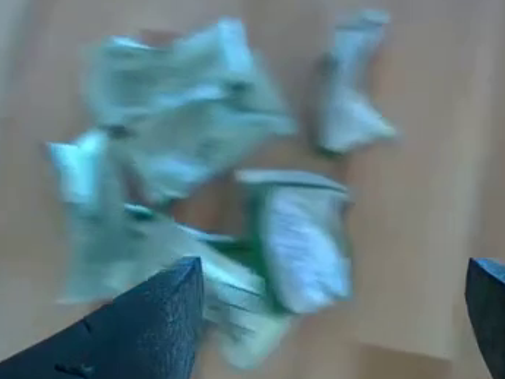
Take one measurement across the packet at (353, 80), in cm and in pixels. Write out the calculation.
Actual span: about 4.3 cm
Edges: (350, 19), (358, 147)
Span in the image = sqrt((358 - 350)^2 + (147 - 19)^2) = 128 px
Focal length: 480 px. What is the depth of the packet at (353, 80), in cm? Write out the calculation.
Distance = focal length * actual span / span in the image = 480 * 4.3 / 128 = 16.1 cm
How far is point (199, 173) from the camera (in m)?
0.169
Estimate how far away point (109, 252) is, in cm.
16.9
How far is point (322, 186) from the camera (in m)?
0.166
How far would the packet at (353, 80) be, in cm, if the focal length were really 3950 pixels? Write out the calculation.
Distance = focal length * actual span / span in the image = 3950 * 4.3 / 128 = 132.7 cm
